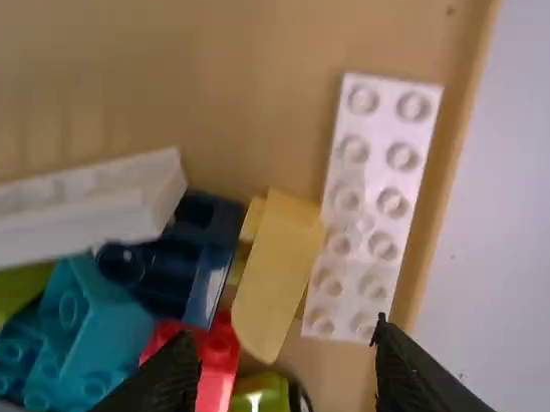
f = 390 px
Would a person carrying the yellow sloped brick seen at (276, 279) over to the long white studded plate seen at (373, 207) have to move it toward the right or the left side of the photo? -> Right
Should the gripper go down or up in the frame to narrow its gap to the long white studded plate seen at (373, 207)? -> Up
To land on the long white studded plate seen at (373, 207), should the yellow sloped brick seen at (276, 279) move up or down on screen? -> Up
